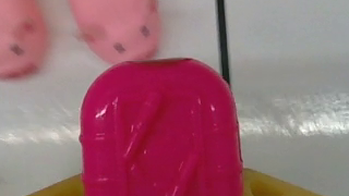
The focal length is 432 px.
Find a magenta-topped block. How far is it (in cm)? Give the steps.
Position in the image: (157, 164)
Opposite edges: (83, 160), (241, 149)
Span in the image = sqrt((241 - 83)**2 + (160 - 149)**2) = 158 px
True span ~ 2.4 cm
Depth = focal length * true span / span in the image = 432 * 2.4 / 158 = 6.6 cm
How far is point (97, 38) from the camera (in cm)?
16.0
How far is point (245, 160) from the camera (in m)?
0.17
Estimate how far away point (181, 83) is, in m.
0.07
